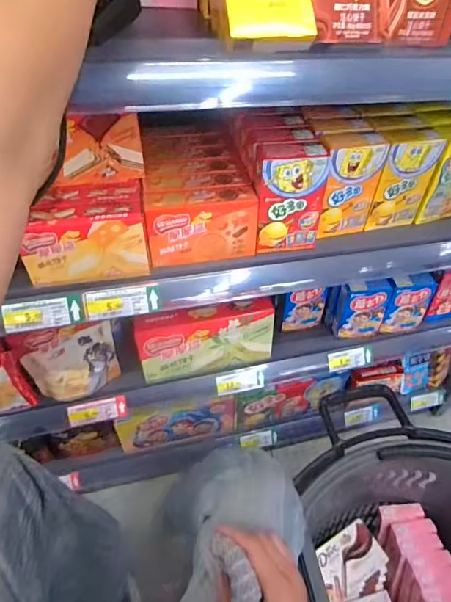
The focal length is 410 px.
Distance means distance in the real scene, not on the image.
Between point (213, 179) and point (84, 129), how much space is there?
0.17 m

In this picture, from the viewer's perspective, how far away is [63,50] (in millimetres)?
240

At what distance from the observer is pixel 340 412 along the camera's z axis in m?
1.03

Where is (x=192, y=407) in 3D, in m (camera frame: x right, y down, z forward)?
(-0.067, 0.221, 0.882)

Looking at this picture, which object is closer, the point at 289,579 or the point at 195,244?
the point at 289,579

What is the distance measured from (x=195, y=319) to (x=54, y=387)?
26.0cm

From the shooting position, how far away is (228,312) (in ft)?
2.28

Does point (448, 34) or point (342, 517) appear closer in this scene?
point (448, 34)

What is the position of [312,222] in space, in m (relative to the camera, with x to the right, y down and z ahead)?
(0.124, -0.111, 0.564)

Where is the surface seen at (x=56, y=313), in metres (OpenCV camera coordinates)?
(-0.217, 0.015, 0.545)

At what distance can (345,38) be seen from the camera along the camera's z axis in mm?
378

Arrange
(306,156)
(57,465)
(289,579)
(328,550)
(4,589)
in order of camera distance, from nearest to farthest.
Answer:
(289,579)
(306,156)
(4,589)
(328,550)
(57,465)

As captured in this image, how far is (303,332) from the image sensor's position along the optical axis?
0.85 m

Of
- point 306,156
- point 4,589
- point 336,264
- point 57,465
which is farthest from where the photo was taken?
point 57,465

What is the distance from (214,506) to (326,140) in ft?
1.67

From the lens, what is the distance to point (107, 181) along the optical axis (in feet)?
1.77

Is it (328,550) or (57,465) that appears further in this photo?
(57,465)

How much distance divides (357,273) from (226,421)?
0.46 meters

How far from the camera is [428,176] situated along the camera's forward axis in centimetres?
58.0

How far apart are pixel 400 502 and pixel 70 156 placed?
844 mm

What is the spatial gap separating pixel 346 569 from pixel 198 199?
69.8cm

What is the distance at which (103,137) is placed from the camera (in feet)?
1.63

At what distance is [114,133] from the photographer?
0.50 meters
